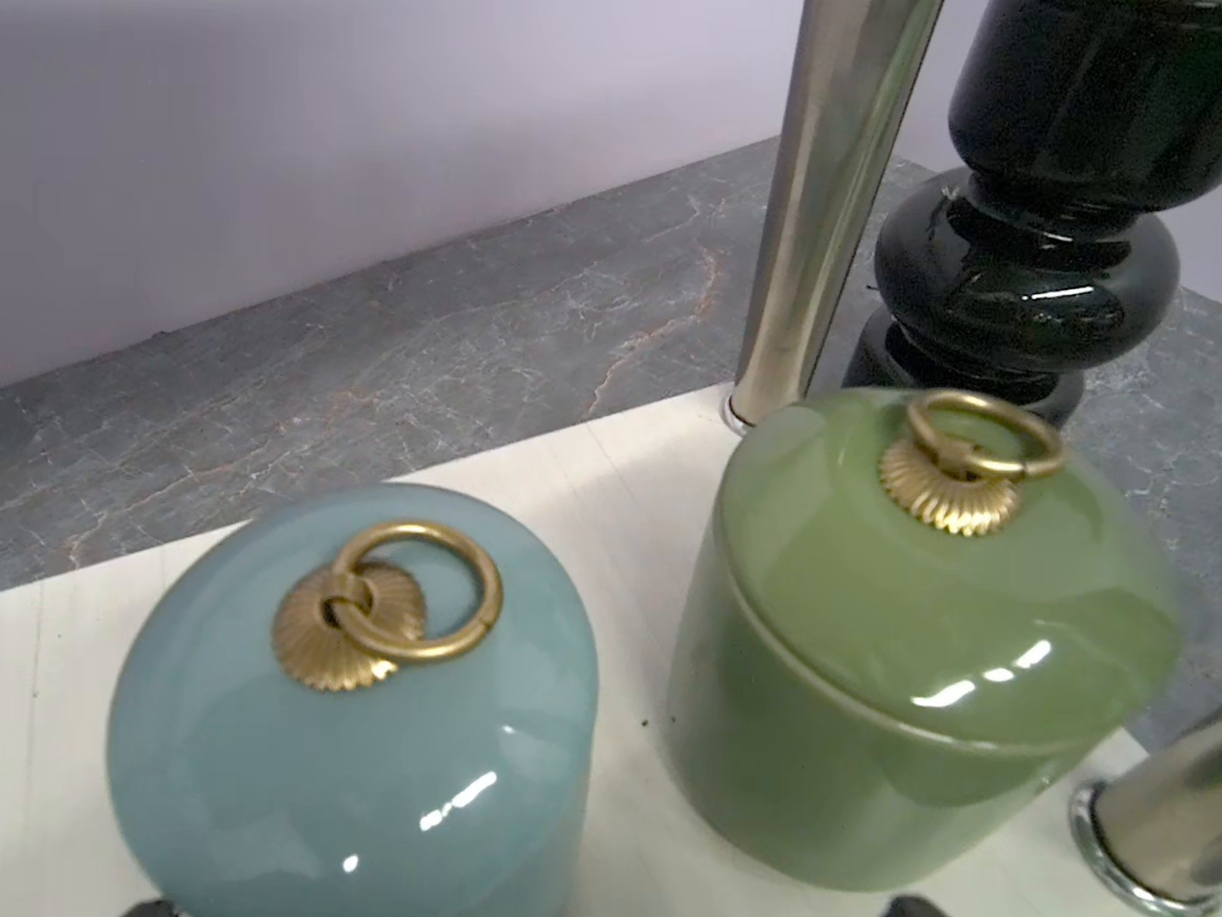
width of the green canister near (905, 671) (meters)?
My estimate is 0.098 m.
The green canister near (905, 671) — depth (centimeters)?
Roughly 10.8 cm.
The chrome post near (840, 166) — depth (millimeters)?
I'd say 195 mm.
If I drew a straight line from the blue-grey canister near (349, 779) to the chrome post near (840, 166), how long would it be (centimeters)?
Best guess: 19.7 cm.
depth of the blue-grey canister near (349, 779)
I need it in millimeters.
It's 92 mm away.
